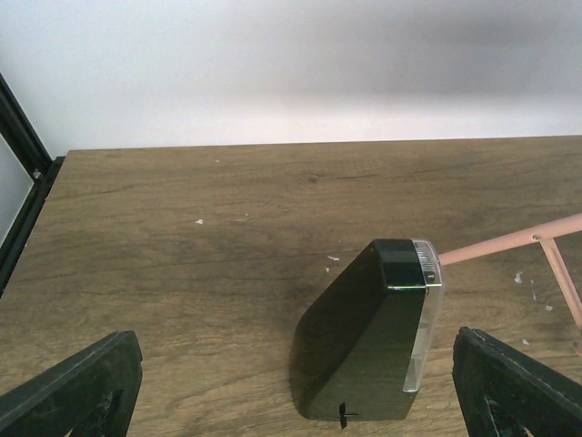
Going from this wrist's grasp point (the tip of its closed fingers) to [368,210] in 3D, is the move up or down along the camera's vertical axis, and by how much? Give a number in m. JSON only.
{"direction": "up", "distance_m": 0.050}

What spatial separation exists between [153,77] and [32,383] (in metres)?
0.513

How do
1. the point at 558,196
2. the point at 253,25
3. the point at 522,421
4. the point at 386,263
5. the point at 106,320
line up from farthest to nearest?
1. the point at 558,196
2. the point at 253,25
3. the point at 106,320
4. the point at 386,263
5. the point at 522,421

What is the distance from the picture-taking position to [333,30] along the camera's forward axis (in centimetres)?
47.8

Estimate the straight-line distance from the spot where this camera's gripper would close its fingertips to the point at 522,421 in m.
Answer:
0.051

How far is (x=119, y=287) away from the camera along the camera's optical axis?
40.9 centimetres

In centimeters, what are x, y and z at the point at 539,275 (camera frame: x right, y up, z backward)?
(31.3, -6.8, -44.9)

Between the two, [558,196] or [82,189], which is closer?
[82,189]

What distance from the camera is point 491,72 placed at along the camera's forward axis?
55.0 cm

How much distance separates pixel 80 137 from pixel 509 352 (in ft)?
2.075

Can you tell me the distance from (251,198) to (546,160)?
1.676 ft

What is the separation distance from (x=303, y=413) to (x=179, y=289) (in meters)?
0.193

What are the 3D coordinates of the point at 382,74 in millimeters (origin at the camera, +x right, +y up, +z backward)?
(132, 221, -532)

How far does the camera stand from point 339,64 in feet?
1.686

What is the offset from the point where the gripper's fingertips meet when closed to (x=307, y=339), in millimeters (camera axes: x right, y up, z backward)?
(11, -66, -212)

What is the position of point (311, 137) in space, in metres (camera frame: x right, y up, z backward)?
(0.028, 0.141, -0.602)

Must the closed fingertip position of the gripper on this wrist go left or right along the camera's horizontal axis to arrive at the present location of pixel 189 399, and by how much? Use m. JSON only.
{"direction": "left", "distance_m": 0.100}

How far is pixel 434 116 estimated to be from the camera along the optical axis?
60.0 centimetres

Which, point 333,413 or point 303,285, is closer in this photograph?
point 333,413

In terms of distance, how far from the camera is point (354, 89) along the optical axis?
54.6 cm

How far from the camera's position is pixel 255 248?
45.6cm

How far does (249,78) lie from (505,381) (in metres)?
0.515

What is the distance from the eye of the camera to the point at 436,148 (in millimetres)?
612

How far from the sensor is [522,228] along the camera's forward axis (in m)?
0.501

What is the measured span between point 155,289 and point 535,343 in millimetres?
432

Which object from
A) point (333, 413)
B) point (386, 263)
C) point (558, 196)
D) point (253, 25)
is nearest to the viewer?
point (386, 263)

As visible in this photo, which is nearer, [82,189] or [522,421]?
[522,421]
